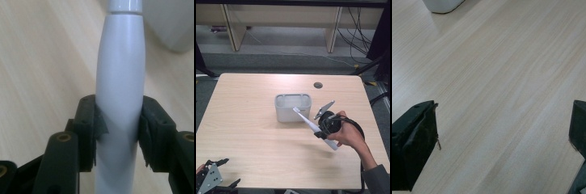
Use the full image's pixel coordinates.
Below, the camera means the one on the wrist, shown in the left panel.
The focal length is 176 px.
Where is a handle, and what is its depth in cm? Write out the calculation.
Location: (119, 100)
Edge pixels: (95, 95), (143, 98)
Size in pixels = √((143 - 95)² + (98 - 95)²) = 48 px
True size ≈ 2.4 cm
Distance from the camera = focal length × true size / size in pixels = 176 × 2.4 / 48 = 8.8 cm
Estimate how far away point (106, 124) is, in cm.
8.8
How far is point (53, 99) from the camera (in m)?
0.195
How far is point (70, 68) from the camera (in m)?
0.201
